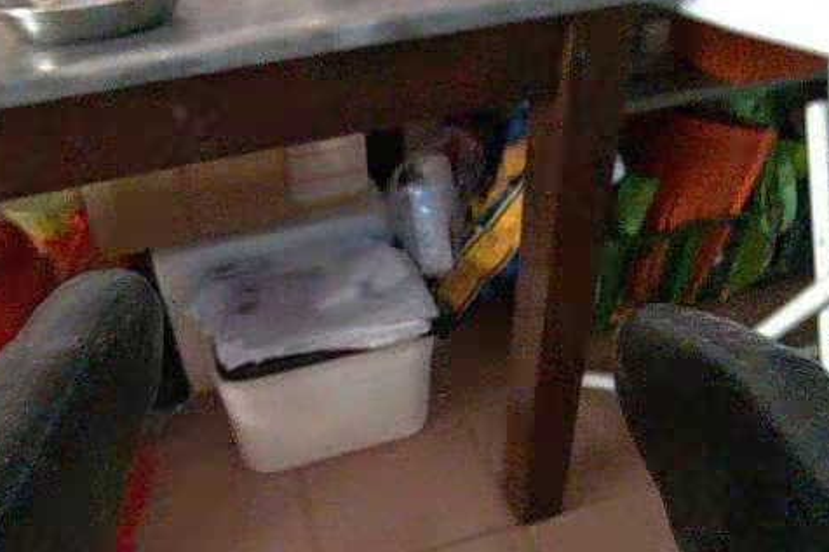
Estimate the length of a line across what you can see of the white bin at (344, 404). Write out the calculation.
True size: about 28.8 cm
Edges: (233, 426), (430, 387)
Size in the image = sqrt((430 - 233)^2 + (426 - 387)^2) = 201 px
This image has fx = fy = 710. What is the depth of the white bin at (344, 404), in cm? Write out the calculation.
Distance from the camera = focal length * true size / size in the image = 710 * 28.8 / 201 = 101.7 cm
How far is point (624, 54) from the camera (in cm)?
58.6
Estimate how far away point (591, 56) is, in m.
0.578
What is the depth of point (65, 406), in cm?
6.9
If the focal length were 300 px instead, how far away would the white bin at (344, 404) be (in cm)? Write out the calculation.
Distance from the camera = focal length * true size / size in the image = 300 * 28.8 / 201 = 43.0 cm
